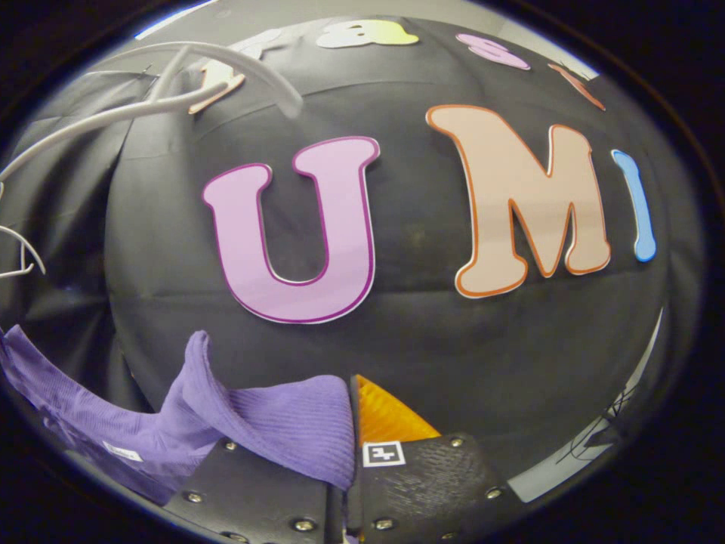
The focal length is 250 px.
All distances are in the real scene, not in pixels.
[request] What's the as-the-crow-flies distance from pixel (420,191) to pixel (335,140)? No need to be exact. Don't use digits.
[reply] one hundred forty-two millimetres
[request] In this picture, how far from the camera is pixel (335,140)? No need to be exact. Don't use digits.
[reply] two hundred eighty-nine millimetres
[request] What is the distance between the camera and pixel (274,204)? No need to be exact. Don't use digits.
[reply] three hundred twenty-seven millimetres
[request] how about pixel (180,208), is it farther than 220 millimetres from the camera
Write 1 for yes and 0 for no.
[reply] 1
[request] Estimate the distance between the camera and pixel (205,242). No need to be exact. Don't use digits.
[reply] three hundred twenty-four millimetres
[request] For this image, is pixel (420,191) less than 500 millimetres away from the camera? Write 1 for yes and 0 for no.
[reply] 1
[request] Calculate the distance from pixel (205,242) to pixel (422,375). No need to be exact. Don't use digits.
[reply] four hundred six millimetres
